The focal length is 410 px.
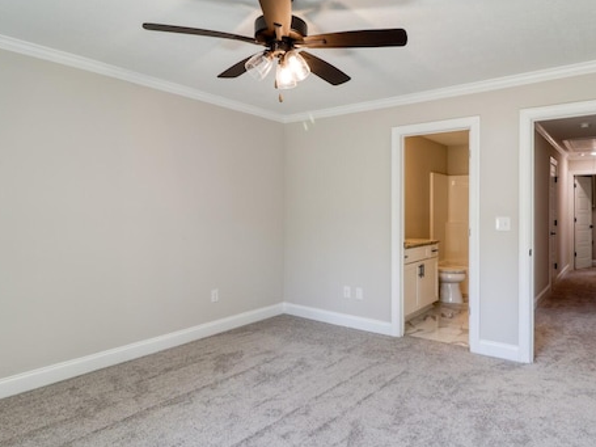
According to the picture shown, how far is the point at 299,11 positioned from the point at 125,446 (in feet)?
8.35

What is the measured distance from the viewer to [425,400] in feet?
8.71

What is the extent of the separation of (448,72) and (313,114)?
1785mm

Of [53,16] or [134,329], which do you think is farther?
[134,329]

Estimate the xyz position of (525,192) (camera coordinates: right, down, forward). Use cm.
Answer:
(188, -26, 325)

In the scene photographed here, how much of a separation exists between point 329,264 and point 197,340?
1580 millimetres

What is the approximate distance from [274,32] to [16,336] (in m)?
2.69

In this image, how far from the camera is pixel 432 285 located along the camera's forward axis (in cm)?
504

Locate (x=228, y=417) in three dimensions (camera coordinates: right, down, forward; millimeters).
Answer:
(-410, 1174, 2552)

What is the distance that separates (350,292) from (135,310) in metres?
2.11

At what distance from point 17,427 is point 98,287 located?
3.66ft

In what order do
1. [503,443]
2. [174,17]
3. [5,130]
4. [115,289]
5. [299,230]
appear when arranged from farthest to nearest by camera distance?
[299,230] > [115,289] > [5,130] > [174,17] > [503,443]

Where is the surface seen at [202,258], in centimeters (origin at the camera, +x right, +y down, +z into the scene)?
(-92, 35, 418)

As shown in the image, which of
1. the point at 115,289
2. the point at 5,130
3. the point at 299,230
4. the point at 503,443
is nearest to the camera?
the point at 503,443

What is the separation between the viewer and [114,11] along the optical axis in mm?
2478

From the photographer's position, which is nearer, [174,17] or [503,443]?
[503,443]

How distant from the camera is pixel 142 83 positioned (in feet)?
12.0

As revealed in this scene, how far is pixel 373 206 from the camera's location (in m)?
4.27

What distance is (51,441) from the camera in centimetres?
239

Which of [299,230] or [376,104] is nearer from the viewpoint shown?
[376,104]

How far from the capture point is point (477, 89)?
349 centimetres

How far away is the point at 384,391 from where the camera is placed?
111 inches

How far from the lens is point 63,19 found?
2611 millimetres
